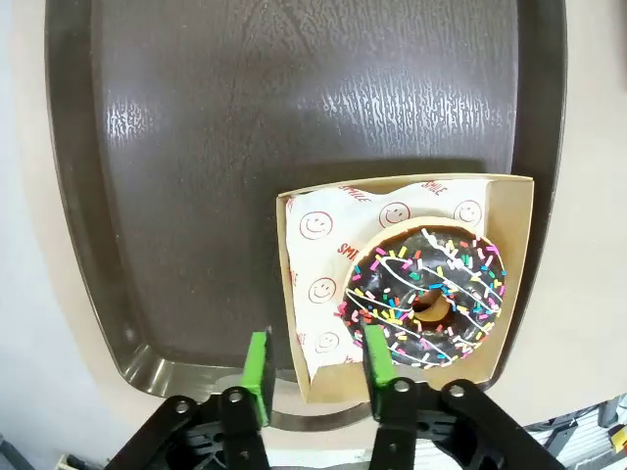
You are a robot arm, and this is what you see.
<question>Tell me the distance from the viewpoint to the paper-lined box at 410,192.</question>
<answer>It's about 171 mm away.</answer>
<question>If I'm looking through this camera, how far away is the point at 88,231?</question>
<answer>About 197 mm from the camera.</answer>
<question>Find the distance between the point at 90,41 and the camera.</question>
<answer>Estimated at 158 mm.</answer>
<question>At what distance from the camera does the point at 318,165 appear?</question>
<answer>Roughly 191 mm.</answer>
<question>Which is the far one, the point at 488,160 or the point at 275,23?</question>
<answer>The point at 488,160 is deeper.</answer>
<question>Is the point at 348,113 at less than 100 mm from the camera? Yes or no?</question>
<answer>no</answer>
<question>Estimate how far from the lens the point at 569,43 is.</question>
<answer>That's 155 mm.</answer>
